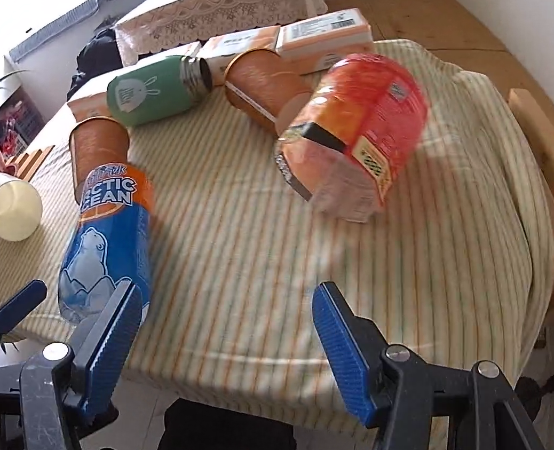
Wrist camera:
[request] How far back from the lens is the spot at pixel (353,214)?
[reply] 0.225 m.
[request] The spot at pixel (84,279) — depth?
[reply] 0.171 m.
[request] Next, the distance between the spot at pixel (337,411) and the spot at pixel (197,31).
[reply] 1.146 m.
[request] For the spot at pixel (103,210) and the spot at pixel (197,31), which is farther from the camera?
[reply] The spot at pixel (197,31).
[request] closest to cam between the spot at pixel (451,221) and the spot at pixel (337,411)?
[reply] The spot at pixel (337,411).
